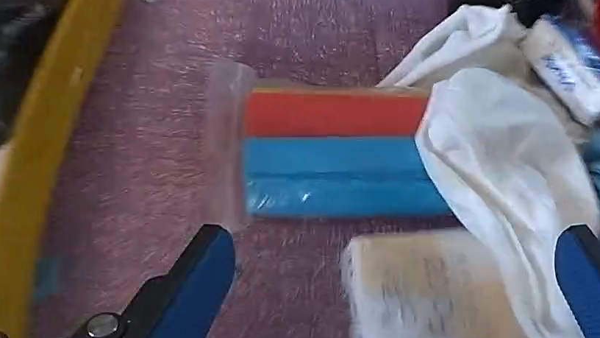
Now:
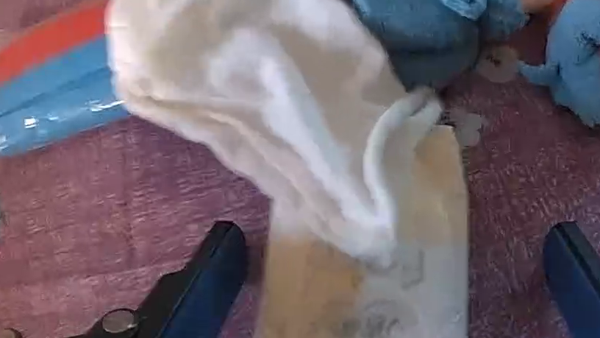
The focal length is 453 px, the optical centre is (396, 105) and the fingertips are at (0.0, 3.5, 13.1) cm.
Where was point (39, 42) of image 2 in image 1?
[319, 111]
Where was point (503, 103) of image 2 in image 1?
out of view
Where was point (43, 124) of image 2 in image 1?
[313, 197]
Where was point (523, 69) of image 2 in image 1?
out of view
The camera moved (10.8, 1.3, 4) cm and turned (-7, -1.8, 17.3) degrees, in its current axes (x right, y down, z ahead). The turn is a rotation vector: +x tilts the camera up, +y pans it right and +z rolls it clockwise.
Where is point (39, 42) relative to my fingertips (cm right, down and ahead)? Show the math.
In image 1: (319, 111)
Lens distortion: too large to triangulate
Depth ≈ 12.8 cm
Right of the camera ≈ -13.2 cm
Down from the camera ≈ -2.3 cm
Offset = (right, down, depth) − fingertips = (-13.2, -2.3, 12.8) − (0.0, 3.5, 13.1) = (-13.2, -5.8, -0.3) cm
Is that point where the fingertips would close? no
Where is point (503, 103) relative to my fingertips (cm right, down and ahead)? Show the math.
In image 1: out of view, so can't triangulate
Depth ≈ 14.7 cm
Right of the camera = (x − centre x) × depth ÷ focal length = (503 − 396) × 14.7 ÷ 453 = 3.5 cm
Down from the camera = (y − centre y) × depth ÷ focal length = (103 − 105) × 14.7 ÷ 453 = -0.1 cm
Offset = (right, down, depth) − fingertips = (3.5, -0.1, 14.7) − (0.0, 3.5, 13.1) = (3.5, -3.6, 1.6) cm
Is that point where the fingertips would close? no
